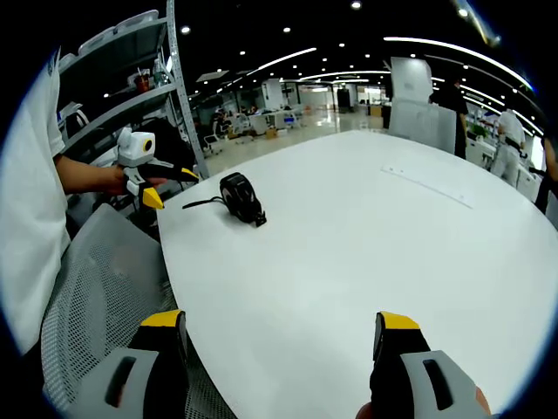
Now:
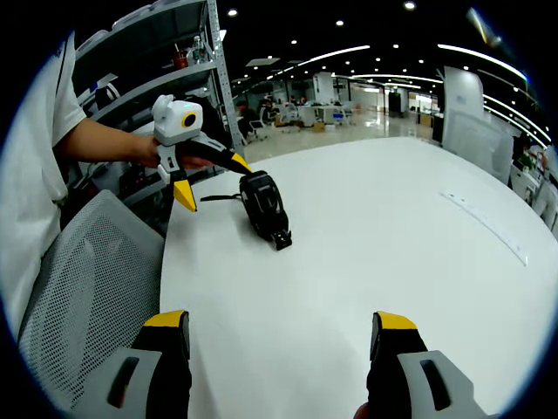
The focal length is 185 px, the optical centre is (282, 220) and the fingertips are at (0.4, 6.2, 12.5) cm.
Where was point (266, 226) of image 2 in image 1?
[245, 212]
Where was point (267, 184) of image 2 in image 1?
[242, 180]
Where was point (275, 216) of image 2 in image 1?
[250, 203]
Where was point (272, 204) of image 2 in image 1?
[248, 193]
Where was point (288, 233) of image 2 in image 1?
[262, 214]
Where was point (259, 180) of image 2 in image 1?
[235, 178]
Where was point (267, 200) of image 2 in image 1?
[244, 191]
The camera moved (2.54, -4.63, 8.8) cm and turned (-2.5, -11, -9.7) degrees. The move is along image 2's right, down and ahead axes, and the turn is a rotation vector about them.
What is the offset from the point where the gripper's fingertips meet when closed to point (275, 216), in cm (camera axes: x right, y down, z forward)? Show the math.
Same point in image 1: (250, 203)
Lens distortion: small
Corrected for the turn = (250, 203) rotated by (2.5, 11, 9.7) degrees = (290, 193)
Parallax in y = 193 - 216 = -23 px
Pixels from centre = 193 - 220 = -27 px
Depth = (focal length * move down - pixels from centre * move ahead) / parallax = (185 * (-4.63) - (-27) * 8.8) / (-23) = (-856.55 - (-237.6)) / (-23) = -618.95 / (-23) = 26.9 cm
Right of the camera = (x - centre x) * depth / focal length = (275 - 282) * 26.9 / 185 = -1.0 cm
Down from the camera = (y - centre y) * depth / focal length = (216 - 220) * 26.9 / 185 = -0.6 cm
From the fingertips = (right, down, depth) - fingertips = (-1.0, -0.6, 26.9) - (0.4, 6.2, 12.5) = (-1.4, -6.8, 14.4) cm
Would the fingertips close on that exact spot? no
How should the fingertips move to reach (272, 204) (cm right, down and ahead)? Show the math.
Same point in image 1: (248, 193)
Lens distortion: small
Corrected for the turn = (248, 193) rotated by (2.5, 11, 9.7) degrees = (289, 183)
Parallax in y = 183 - 204 = -21 px
Pixels from centre = 183 - 220 = -37 px
Depth = (focal length * move down - pixels from centre * move ahead) / parallax = (185 * (-4.63) - (-37) * 8.8) / (-21) = (-856.55 - (-325.6)) / (-21) = -530.95 / (-21) = 25.3 cm
Right of the camera = (x - centre x) * depth / focal length = (272 - 282) * 25.3 / 185 = -1.4 cm
Down from the camera = (y - centre y) * depth / focal length = (204 - 220) * 25.3 / 185 = -2.2 cm
From the fingertips = (right, down, depth) - fingertips = (-1.4, -2.2, 25.3) - (0.4, 6.2, 12.5) = (-1.8, -8.4, 12.8) cm
Would the fingertips close on that exact spot? no
